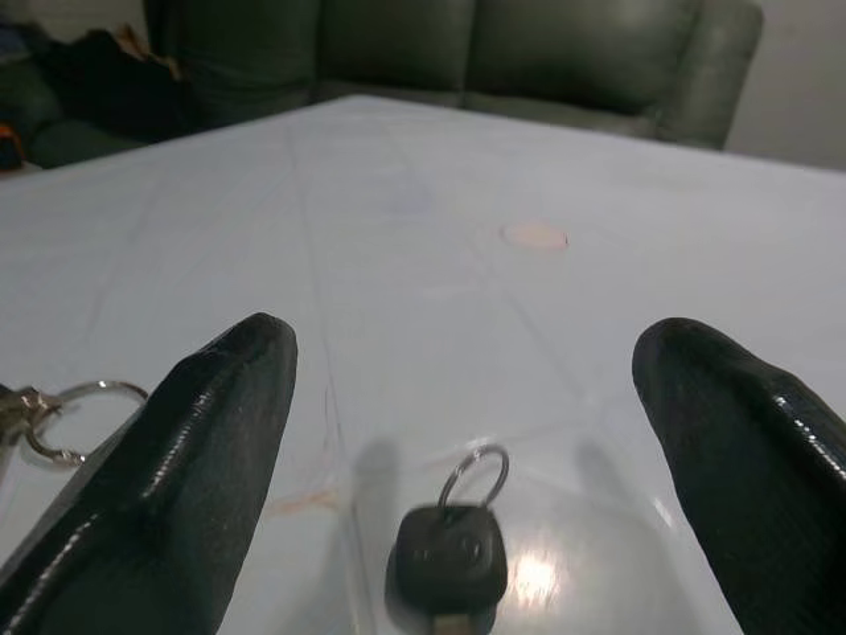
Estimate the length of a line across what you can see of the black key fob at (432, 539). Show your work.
Physical size ≈ 3.1 cm
Opposite edges: (395, 539), (502, 539)
Apparent size = 502 − 395 = 107 px
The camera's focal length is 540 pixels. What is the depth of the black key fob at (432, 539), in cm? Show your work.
Distance = focal length × physical size ÷ apparent size = 540 × 3.1 ÷ 107 = 15.6 cm
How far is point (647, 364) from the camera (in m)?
0.100
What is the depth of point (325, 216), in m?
0.397
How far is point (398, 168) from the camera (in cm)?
51.8
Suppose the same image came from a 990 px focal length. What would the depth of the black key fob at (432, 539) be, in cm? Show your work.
Distance = focal length × physical size ÷ apparent size = 990 × 3.1 ÷ 107 = 28.7 cm
